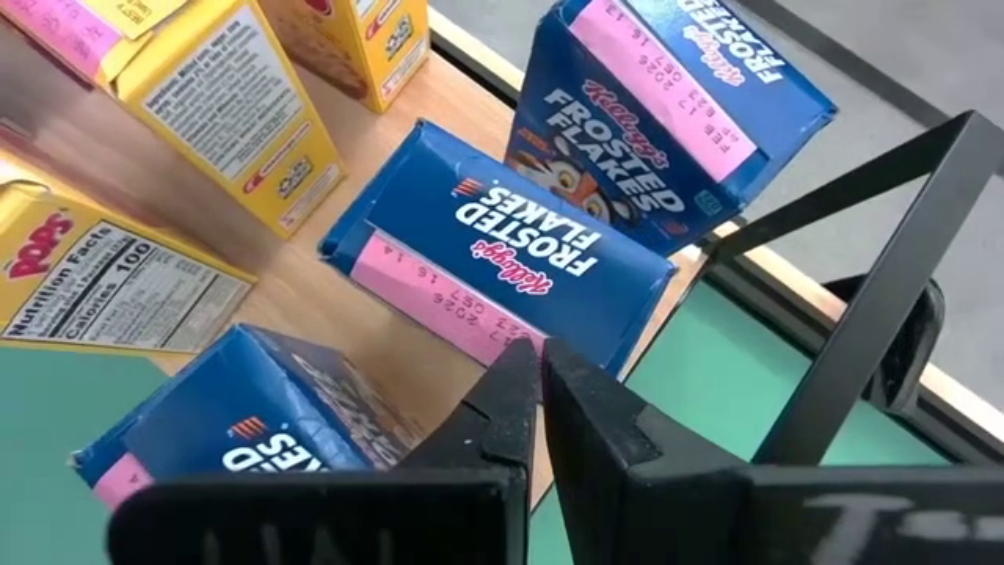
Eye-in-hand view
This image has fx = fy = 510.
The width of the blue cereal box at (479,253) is 4.0 cm.
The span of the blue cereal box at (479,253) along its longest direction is 6.8 cm.
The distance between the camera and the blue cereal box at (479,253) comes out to 11.1 cm.
